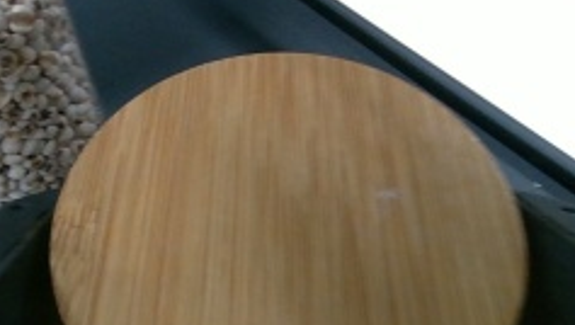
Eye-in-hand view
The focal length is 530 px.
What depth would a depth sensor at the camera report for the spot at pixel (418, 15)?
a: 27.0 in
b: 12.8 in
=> b
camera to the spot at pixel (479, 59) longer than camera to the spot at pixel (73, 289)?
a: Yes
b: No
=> a
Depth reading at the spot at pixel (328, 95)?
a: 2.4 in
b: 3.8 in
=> b
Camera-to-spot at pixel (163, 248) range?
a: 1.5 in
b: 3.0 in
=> b
